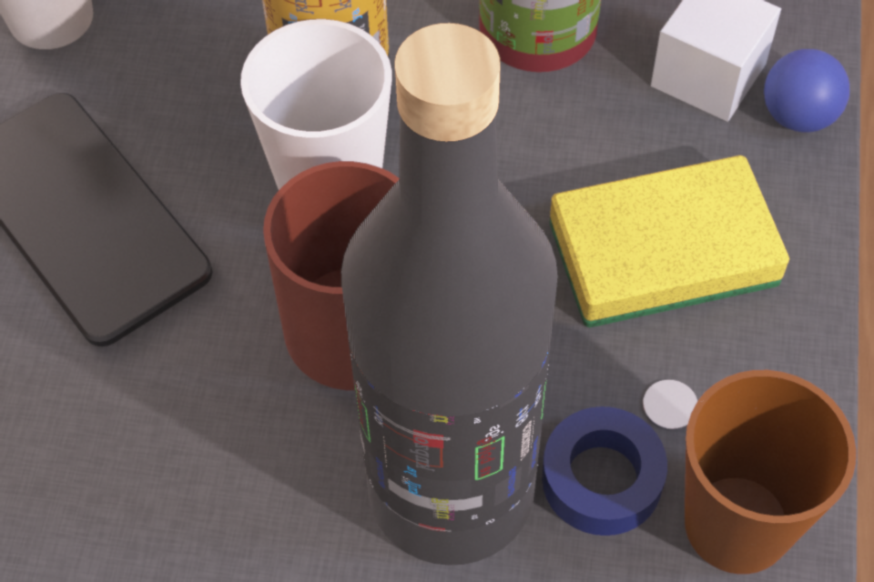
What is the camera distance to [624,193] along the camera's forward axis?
2.433ft

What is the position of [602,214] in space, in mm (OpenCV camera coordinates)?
(81, -38, 735)

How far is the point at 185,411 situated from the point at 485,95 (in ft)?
1.09

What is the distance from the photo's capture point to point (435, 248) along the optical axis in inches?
18.97

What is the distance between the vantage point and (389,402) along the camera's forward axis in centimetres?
54.7

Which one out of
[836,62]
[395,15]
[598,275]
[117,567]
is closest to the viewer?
[117,567]

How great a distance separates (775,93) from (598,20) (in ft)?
0.38

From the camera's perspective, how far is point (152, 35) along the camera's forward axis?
32.66 inches

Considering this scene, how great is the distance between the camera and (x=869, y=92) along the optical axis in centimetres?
186.1

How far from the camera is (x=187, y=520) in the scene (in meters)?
0.68

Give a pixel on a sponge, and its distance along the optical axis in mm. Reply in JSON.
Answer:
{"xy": [666, 241], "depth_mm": 727}

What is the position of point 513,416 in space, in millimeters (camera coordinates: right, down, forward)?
(29, 47, 560)

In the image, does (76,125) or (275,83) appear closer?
(275,83)

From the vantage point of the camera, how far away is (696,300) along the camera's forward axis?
28.84 inches

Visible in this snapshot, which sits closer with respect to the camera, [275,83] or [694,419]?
[694,419]

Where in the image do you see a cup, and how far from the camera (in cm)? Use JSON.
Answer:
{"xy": [318, 96], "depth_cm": 74.2}

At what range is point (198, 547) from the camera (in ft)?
2.21

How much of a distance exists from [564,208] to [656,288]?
0.203ft

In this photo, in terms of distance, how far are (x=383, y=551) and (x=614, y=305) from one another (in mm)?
160
